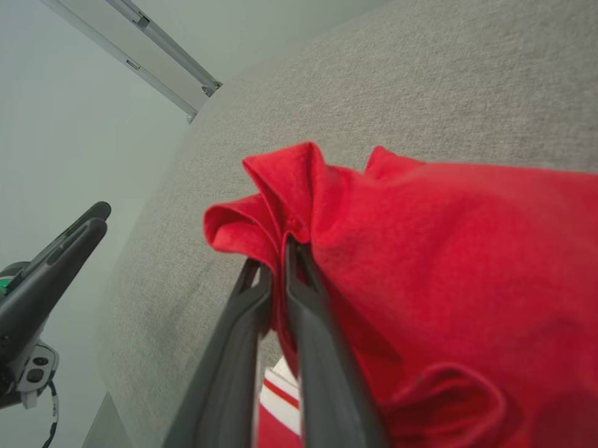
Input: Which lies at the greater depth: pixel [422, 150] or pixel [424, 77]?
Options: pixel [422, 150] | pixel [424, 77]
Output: pixel [424, 77]
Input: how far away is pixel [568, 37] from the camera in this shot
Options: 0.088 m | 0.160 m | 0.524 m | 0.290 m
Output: 0.160 m
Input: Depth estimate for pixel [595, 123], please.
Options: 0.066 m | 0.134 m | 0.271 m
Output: 0.134 m
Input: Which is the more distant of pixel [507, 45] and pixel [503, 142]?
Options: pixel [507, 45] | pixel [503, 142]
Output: pixel [507, 45]
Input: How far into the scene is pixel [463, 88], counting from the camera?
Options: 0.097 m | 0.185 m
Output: 0.185 m
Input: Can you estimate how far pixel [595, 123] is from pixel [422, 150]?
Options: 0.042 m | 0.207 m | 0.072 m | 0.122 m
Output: 0.072 m
